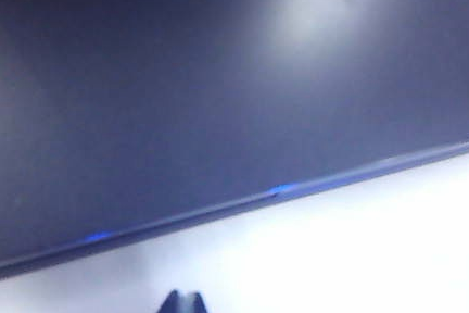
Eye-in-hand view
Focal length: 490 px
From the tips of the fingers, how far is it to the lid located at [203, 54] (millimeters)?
73 mm
